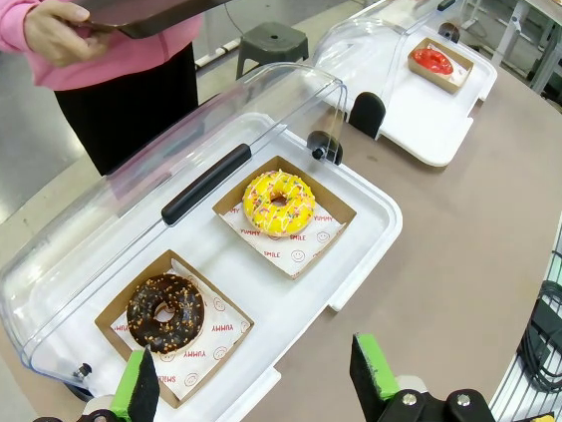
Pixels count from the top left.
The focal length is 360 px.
1. How far is the chocolate donut at (168, 336) away from the paper sheet at (181, 368)? Answer in metres. Use a full sentence.
The paper sheet at (181, 368) lies at a distance from the chocolate donut at (168, 336) of about 0.046 m.
2. Does the yellow donut at (275, 219) measure less than 0.13 m from side to side?
Yes
3. Taking depth into account, what's the distance between the yellow donut at (275, 219) and the cardboard tray at (159, 266)? Answer in metres. Use a full sentence.
The distance of the yellow donut at (275, 219) from the cardboard tray at (159, 266) is about 0.155 m.
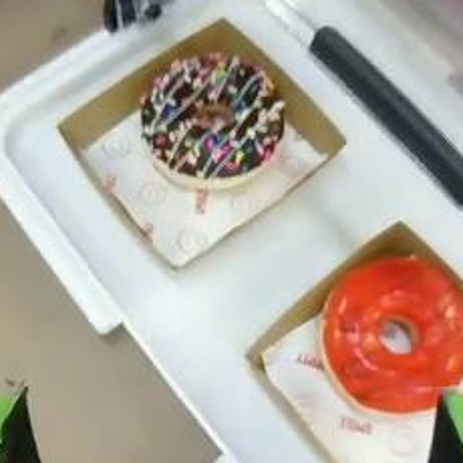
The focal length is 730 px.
4. How far is the donut at (214, 107) away from the cardboard box at (399, 242)? Answer in metres. Use a full sentence.
The cardboard box at (399, 242) lies at a distance from the donut at (214, 107) of about 0.143 m.
5. Does the donut at (214, 107) measure less than 0.05 m from side to side?
No
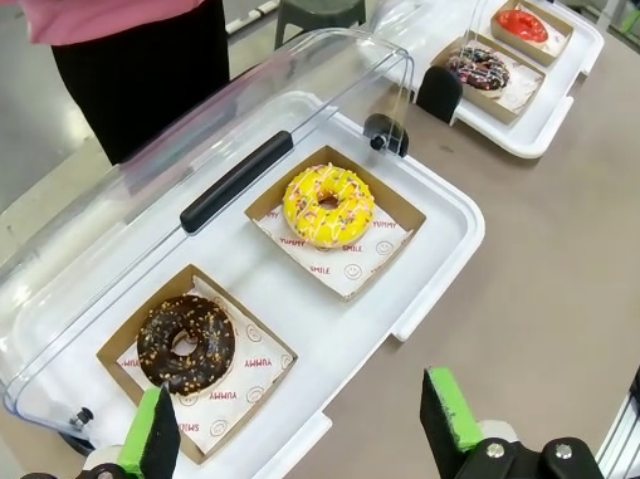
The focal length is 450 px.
6. How far is the yellow donut at (328, 205) away from the chocolate nut donut at (191, 317)? Answer in metres. Use a full sentence.
The chocolate nut donut at (191, 317) lies at a distance from the yellow donut at (328, 205) of about 0.183 m.
